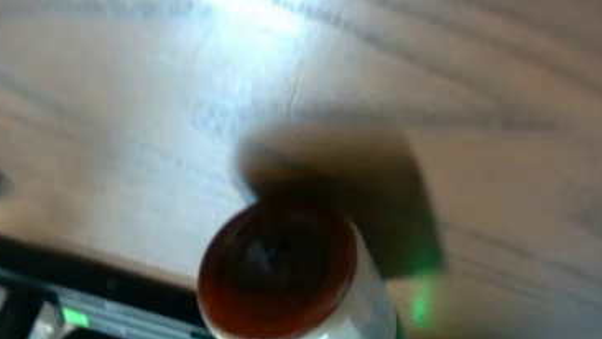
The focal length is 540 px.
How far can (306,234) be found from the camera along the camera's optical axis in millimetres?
198

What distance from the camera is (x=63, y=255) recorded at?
0.305 metres

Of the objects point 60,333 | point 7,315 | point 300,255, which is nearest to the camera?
point 300,255

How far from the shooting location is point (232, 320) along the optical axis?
18.6 centimetres

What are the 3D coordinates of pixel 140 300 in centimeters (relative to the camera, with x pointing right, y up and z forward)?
(-9.7, -7.9, 30.9)

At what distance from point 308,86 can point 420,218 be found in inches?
3.09

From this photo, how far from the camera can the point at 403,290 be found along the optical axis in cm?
26.7

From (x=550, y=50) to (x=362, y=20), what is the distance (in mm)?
49

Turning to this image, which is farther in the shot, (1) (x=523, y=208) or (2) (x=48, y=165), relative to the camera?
(2) (x=48, y=165)

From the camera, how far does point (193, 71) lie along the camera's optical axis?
0.173 meters

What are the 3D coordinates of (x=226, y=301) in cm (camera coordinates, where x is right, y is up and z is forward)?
(-2.8, -4.8, 19.1)

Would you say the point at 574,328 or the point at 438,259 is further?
the point at 574,328

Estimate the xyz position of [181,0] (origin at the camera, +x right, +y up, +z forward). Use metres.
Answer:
(-0.034, 0.048, 0.151)

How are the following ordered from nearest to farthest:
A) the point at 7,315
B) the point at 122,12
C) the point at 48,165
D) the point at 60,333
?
the point at 122,12 < the point at 48,165 < the point at 7,315 < the point at 60,333

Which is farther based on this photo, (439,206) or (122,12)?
(439,206)

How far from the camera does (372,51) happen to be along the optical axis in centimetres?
15.7

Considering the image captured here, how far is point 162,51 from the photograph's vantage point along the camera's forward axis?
0.549ft

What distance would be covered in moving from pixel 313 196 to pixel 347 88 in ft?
0.199

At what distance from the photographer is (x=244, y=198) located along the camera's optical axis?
0.741ft

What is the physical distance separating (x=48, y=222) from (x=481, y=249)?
0.709 feet

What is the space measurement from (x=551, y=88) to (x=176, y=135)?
0.123 metres

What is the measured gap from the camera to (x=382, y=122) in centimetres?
17.8

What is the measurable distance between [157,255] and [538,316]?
19.3 cm
